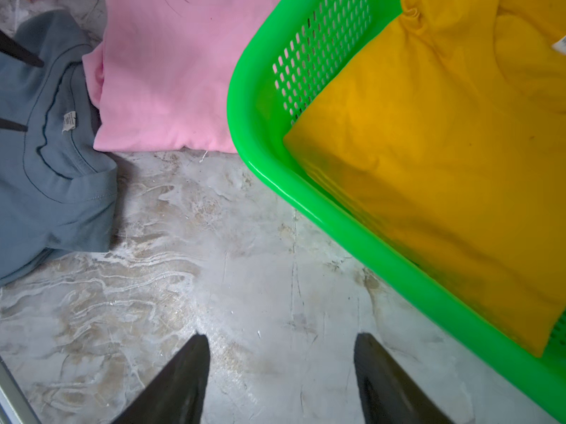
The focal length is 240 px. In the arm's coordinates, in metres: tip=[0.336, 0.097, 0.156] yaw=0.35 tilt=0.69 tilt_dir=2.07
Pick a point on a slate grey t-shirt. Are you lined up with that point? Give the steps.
Slate grey t-shirt: at (32, 184)
Where the gripper would land if lowered vertically: (302, 299)
Error right in the picture: about -0.311 m
Error up in the picture: about 0.113 m
Picture right, in the arm's axes = (cos(yaw), sin(yaw)) = (cos(0.35), sin(0.35)) = (0.939, 0.343)
Picture up, in the arm's axes = (-sin(yaw), cos(yaw)) = (-0.343, 0.939)
Move = error right * picture right + error up * picture up = -0.311 * (0.939, 0.343) + 0.113 * (-0.343, 0.939) = (-0.331, -0.001) m
Target = tip + move = (0.336, 0.097) + (-0.331, -0.001) = (0.005, 0.096) m
Distance to move = sqrt((-0.331)^2 + (-0.001)^2) = 0.331 m
Lined up (within 0.02 m)? 0.331 >= 0.02, so no
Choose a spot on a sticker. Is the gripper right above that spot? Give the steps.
Sticker: at (70, 117)
Where the gripper would land if lowered vertically: (302, 299)
Error right in the picture: about -0.269 m
Error up in the picture: about 0.185 m
Picture right, in the arm's axes = (cos(yaw), sin(yaw)) = (cos(0.35), sin(0.35)) = (0.939, 0.343)
Picture up, in the arm's axes = (-sin(yaw), cos(yaw)) = (-0.343, 0.939)
Move = error right * picture right + error up * picture up = -0.269 * (0.939, 0.343) + 0.185 * (-0.343, 0.939) = (-0.316, 0.081) m
Target = tip + move = (0.336, 0.097) + (-0.316, 0.081) = (0.020, 0.178) m
Distance to move = sqrt((-0.316)^2 + 0.081^2) = 0.326 m
Lined up (within 0.02 m)? 0.326 >= 0.02, so no
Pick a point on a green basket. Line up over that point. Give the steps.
Green basket: at (313, 34)
Where the gripper would land if lowered vertically: (302, 299)
Error right in the picture: about 0.015 m
Error up in the picture: about 0.200 m
Picture right, in the arm's axes = (cos(yaw), sin(yaw)) = (cos(0.35), sin(0.35)) = (0.939, 0.343)
Picture up, in the arm's axes = (-sin(yaw), cos(yaw)) = (-0.343, 0.939)
Move = error right * picture right + error up * picture up = 0.015 * (0.939, 0.343) + 0.200 * (-0.343, 0.939) = (-0.055, 0.193) m
Target = tip + move = (0.336, 0.097) + (-0.055, 0.193) = (0.281, 0.290) m
Distance to move = sqrt((-0.055)^2 + 0.193^2) = 0.201 m
Lined up before the move (within 0.02 m)? 0.201 >= 0.02, so no
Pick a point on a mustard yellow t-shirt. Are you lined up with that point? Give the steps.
Mustard yellow t-shirt: at (463, 134)
Where the gripper would land if lowered vertically: (302, 299)
Error right in the picture: about 0.145 m
Error up in the picture: about 0.135 m
Picture right, in the arm's axes = (cos(yaw), sin(yaw)) = (cos(0.35), sin(0.35)) = (0.939, 0.343)
Picture up, in the arm's axes = (-sin(yaw), cos(yaw)) = (-0.343, 0.939)
Move = error right * picture right + error up * picture up = 0.145 * (0.939, 0.343) + 0.135 * (-0.343, 0.939) = (0.090, 0.176) m
Target = tip + move = (0.336, 0.097) + (0.090, 0.176) = (0.426, 0.273) m
Distance to move = sqrt(0.090^2 + 0.176^2) = 0.198 m
Lined up (within 0.02 m)? 0.198 >= 0.02, so no
